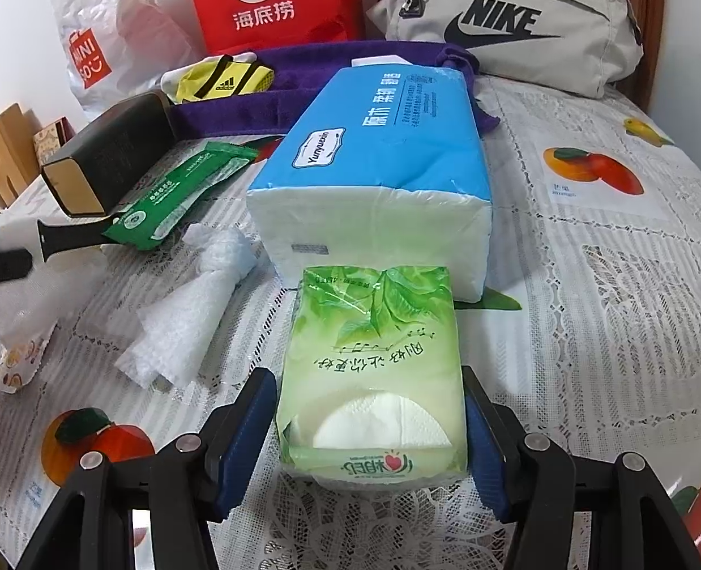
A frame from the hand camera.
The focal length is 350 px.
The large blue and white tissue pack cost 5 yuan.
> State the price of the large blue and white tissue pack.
5 yuan
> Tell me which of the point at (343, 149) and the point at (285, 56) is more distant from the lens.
That would be the point at (285, 56).
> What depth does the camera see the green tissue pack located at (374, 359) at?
Roughly 10.2 centimeters.
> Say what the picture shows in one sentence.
The picture shows a robotic gripper around a small green tissue pack on a fruit-printed lace cloth, with a larger tissue pack, bags and other household items behind it.
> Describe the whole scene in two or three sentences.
A black two-fingered gripper is positioned around a small green tissue pack on a surface covered with a white lace-patterned cloth printed with fruit. Behind the pack is a larger blue and white tissue pack, with a dark box, a green packet and a twisted white tissue or cloth to the left. A purple cloth, a yellow Adidas item and several bags, including a Nike one, are at the back.
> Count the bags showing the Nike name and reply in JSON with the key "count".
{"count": 1}
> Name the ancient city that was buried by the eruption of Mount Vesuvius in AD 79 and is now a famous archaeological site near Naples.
The city was Pompeii.
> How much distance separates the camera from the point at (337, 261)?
Maybe 13.6 centimeters.
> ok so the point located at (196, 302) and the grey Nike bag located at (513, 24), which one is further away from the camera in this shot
The grey Nike bag.
